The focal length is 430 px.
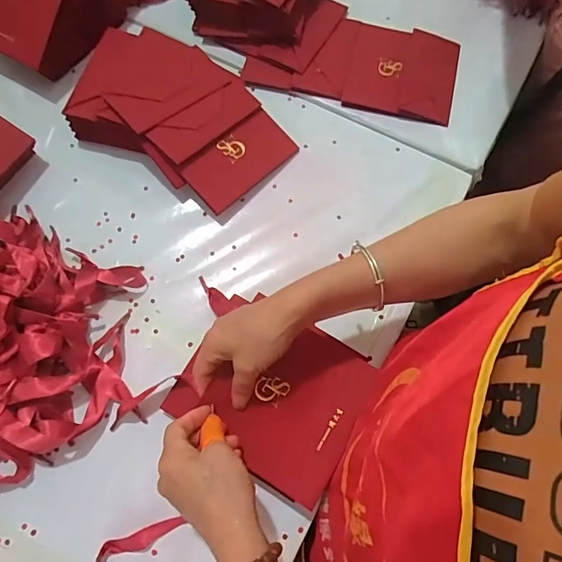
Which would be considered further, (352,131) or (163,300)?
(352,131)

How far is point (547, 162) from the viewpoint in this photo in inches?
24.31

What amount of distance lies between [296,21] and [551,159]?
1.332 feet

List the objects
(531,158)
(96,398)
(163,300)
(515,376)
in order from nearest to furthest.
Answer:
(515,376)
(96,398)
(163,300)
(531,158)

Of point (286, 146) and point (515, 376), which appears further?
point (286, 146)

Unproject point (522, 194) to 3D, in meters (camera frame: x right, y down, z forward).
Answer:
(0.183, -0.066, 0.323)

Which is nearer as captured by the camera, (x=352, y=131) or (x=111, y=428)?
(x=111, y=428)

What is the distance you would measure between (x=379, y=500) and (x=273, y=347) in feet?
0.435

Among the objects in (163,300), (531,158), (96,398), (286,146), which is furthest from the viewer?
(531,158)

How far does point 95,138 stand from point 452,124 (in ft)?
1.480

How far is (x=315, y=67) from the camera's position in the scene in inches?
22.28

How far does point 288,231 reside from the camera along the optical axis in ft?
1.665

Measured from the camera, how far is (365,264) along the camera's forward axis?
1.131 feet

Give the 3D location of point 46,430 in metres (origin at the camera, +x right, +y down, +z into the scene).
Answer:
(-0.224, 0.142, 0.408)

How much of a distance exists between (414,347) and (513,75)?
0.453 m

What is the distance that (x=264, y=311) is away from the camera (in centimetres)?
35.0

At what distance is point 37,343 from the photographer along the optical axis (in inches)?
16.26

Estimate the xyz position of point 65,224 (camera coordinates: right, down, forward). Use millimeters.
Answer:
(-258, -67, 511)

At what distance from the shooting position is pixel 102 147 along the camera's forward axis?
1.793 ft

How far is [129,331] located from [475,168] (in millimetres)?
454

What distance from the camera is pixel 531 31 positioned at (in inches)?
23.31

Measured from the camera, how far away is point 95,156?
1.798 feet

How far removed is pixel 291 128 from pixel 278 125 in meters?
0.019
